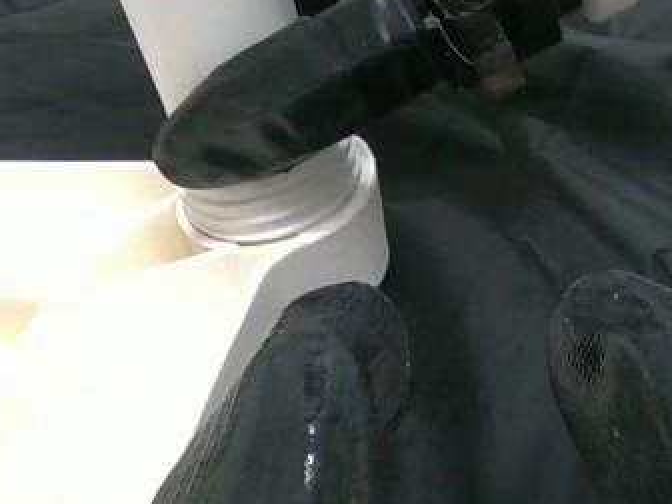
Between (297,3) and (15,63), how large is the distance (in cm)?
15.2

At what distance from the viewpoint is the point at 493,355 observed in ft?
0.608

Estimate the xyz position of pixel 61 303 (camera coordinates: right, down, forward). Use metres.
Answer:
(-0.061, 0.011, 0.190)

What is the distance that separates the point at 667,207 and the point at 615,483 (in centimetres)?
15.3

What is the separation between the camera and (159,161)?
18.2 centimetres

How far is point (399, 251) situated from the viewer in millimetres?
220

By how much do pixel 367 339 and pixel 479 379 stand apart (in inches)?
3.99

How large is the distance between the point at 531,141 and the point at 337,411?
186 millimetres

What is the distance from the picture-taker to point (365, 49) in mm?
149

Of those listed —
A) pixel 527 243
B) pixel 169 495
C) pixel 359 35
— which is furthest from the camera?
pixel 527 243

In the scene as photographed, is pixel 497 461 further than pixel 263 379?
Yes

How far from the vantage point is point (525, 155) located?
23.6cm

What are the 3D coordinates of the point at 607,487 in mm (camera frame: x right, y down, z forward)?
(28, 24, 81)

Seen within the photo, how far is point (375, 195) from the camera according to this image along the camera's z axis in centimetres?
19.5

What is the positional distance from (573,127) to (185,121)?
4.78 inches

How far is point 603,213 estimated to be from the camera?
0.702ft

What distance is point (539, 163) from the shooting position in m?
0.232

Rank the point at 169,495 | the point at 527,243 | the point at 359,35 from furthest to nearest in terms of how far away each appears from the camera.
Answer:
1. the point at 527,243
2. the point at 359,35
3. the point at 169,495

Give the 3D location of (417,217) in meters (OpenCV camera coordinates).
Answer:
(0.023, -0.010, 0.229)

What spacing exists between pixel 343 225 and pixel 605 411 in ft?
0.368

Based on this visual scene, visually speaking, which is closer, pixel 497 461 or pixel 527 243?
pixel 497 461

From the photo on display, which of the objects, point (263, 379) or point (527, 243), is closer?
point (263, 379)

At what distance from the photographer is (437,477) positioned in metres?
0.163
